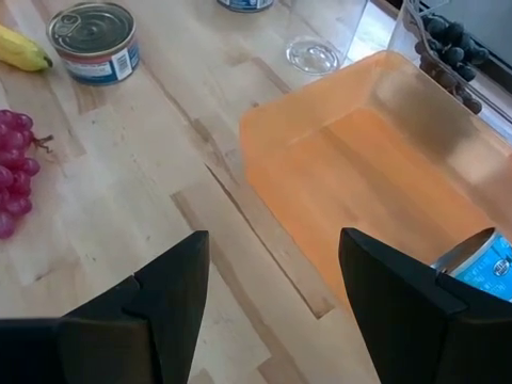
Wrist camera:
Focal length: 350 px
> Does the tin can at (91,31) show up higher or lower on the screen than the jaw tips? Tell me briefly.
In the photo, the tin can at (91,31) appears higher than the jaw tips.
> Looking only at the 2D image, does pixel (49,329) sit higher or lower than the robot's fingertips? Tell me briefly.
In the 2D image, pixel (49,329) appears lower than the robot's fingertips.
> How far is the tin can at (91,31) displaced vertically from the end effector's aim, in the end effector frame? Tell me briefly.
8.2 cm up in the tool frame.
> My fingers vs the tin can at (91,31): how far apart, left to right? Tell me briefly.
Something like 17.0 cm to the left.
